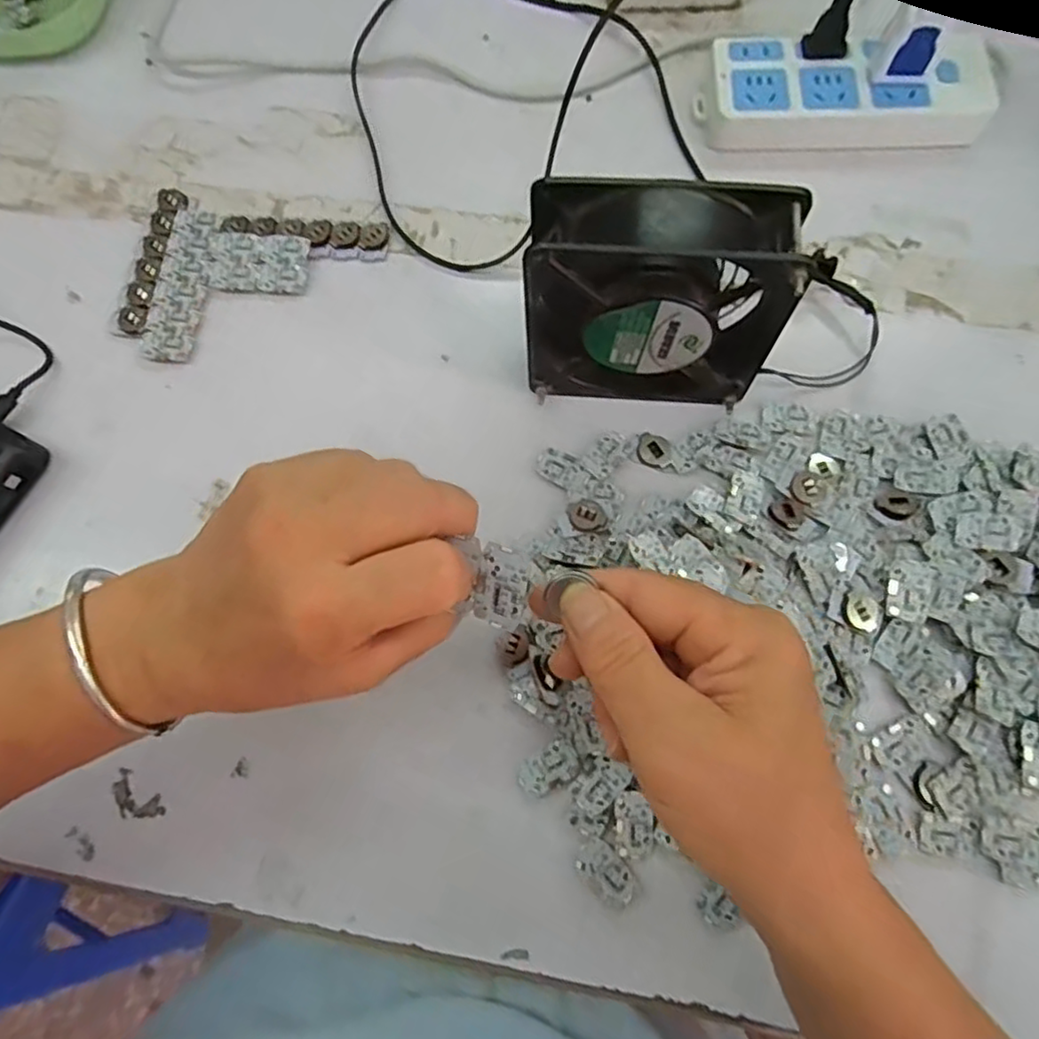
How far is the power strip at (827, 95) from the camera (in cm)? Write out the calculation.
Edge pixels: (693, 99), (999, 95)
Physical size ~ 19.4 cm
Apparent size = sqrt((999 - 693)**2 + (99 - 95)**2) = 306 px
Focal length ~ 660 px
Distance = focal length * physical size / apparent size = 660 * 19.4 / 306 = 41.8 cm
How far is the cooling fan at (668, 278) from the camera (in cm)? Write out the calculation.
Edge pixels: (523, 284), (808, 284)
Physical size ~ 14.1 cm
Apparent size = 808 - 523 = 285 px
Distance = focal length * physical size / apparent size = 660 * 14.1 / 285 = 32.7 cm
